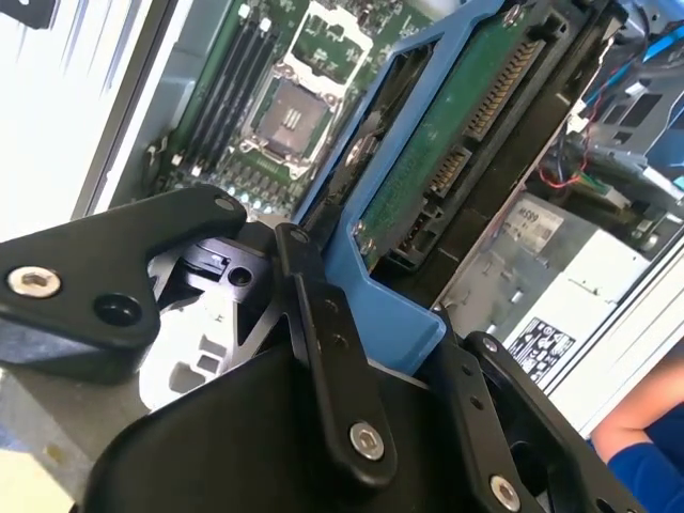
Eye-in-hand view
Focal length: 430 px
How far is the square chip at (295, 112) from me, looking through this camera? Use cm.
42.0
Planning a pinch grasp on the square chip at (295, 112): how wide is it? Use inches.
2.0
